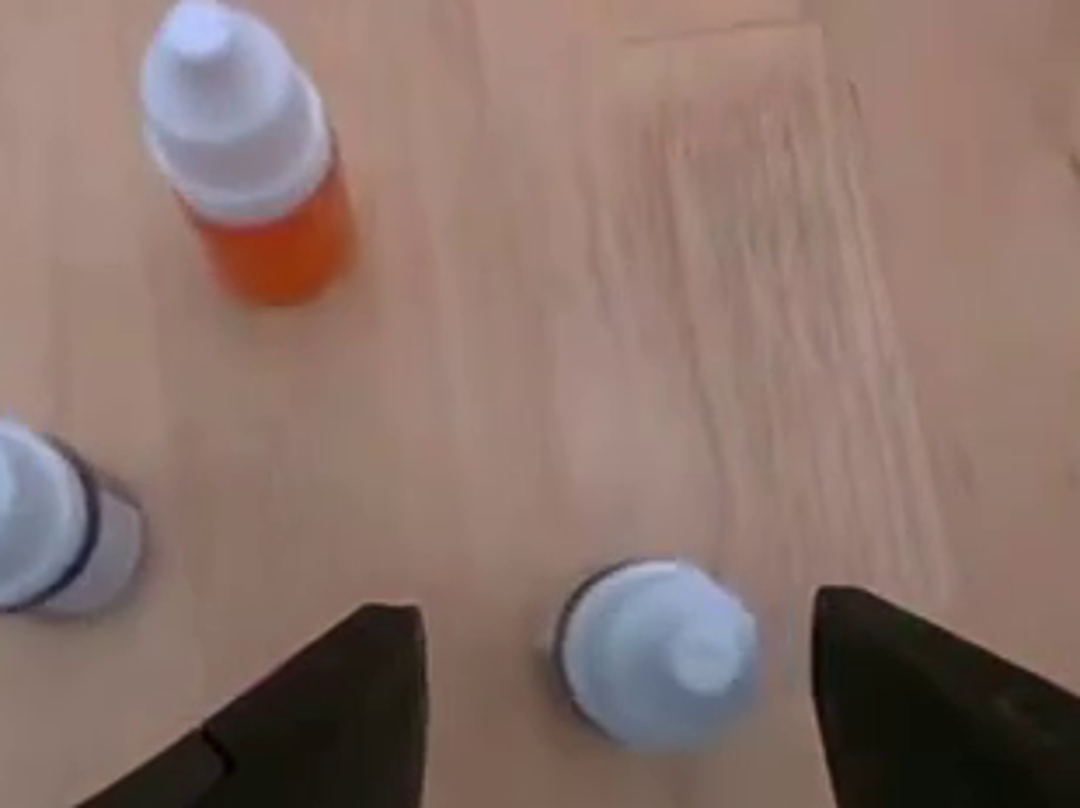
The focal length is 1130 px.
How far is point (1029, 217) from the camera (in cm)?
14.8
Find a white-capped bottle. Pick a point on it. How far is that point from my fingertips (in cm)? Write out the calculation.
Where the fingertips would meet: at (624, 629), depth ~ 10.9 cm
White-capped bottle: at (656, 653), depth ~ 9.7 cm
Ahead = object depth - fingertip depth = 9.7 - 10.9 = -1.2 cm
Right of the fingertips ~ 0.2 cm
Down from the fingertips ~ 0.0 cm
Distance = sqrt(ahead**2 + right**2 + down**2) = sqrt((-1.2)**2 + 0.2**2 + 0.0**2) = 1.2 cm
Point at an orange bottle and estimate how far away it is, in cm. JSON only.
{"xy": [249, 154], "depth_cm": 10.7}
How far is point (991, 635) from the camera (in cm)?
13.7
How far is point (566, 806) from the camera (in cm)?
13.0
